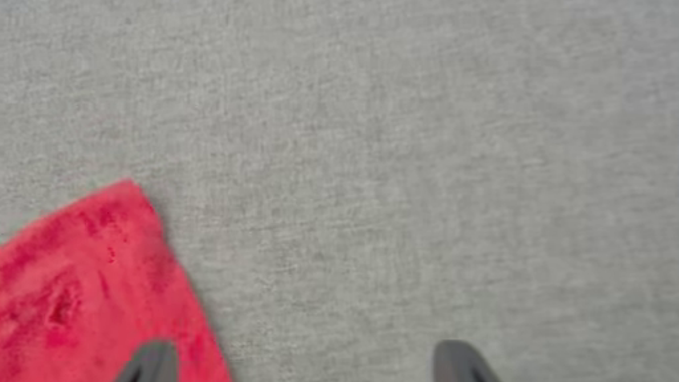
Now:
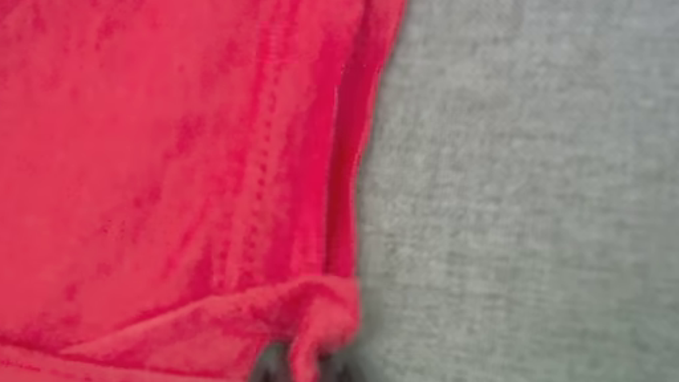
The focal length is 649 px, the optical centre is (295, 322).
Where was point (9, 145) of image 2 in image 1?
out of view
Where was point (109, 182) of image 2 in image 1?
out of view
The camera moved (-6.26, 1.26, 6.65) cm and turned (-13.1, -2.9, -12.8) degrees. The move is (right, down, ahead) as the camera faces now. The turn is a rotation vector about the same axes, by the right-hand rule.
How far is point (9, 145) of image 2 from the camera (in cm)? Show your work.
In image 1: out of view, so can't triangulate
Depth by eye ≈ 11.4 cm
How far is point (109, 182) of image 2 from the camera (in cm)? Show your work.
In image 1: out of view, so can't triangulate
Depth by eye ≈ 11.0 cm
